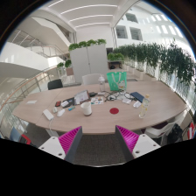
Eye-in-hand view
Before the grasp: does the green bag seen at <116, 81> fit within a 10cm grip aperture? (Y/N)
N.
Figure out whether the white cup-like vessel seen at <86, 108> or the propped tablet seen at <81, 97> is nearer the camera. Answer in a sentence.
It looks like the white cup-like vessel is nearer.
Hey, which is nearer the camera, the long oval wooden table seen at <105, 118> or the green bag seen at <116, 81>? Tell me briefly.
Should be the long oval wooden table.
